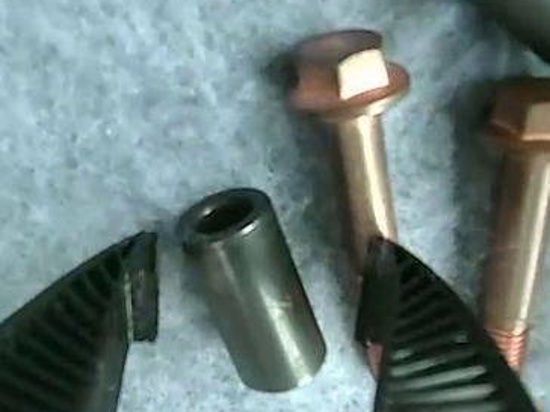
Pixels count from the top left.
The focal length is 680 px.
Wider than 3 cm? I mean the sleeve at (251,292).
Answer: No
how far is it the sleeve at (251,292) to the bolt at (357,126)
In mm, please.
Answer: 32 mm or so.
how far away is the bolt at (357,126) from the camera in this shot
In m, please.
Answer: Somewhere near 0.110 m.
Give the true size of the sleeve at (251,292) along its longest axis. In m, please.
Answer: Looks like 0.036 m.
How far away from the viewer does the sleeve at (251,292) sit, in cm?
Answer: Estimated at 11.2 cm.
